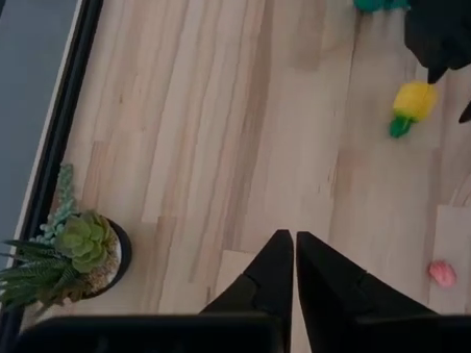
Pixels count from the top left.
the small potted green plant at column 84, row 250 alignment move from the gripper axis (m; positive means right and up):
-0.213, -0.138
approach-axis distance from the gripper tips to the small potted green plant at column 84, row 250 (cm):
23.8
